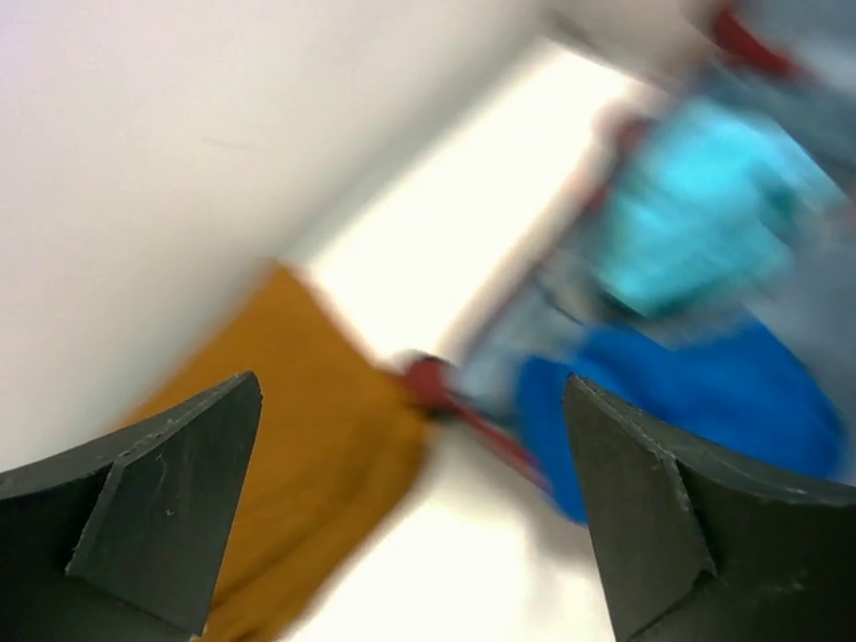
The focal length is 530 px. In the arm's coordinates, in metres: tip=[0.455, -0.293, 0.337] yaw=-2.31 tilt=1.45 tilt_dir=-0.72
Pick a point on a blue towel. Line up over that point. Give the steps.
Blue towel: pixel (738, 391)
Spot straight below the gripper: (498, 559)
Error right in the picture: about 0.158 m
Error up in the picture: about 0.066 m
Picture right, in the arm's axes = (cos(yaw), sin(yaw)) = (cos(-2.31), sin(-2.31)) = (-0.674, -0.739)
Picture up, in the arm's axes = (-sin(yaw), cos(yaw)) = (0.739, -0.674)
Move = error right * picture right + error up * picture up = 0.158 * (-0.674, -0.739) + 0.066 * (0.739, -0.674) = (-0.058, -0.161) m
Goal = tip + move = (0.455, -0.293) + (-0.058, -0.161) = (0.397, -0.454) m
Distance to move = sqrt((-0.058)^2 + (-0.161)^2) = 0.171 m
Lined up before moving (within 0.02 m)? 0.171 >= 0.02, so no
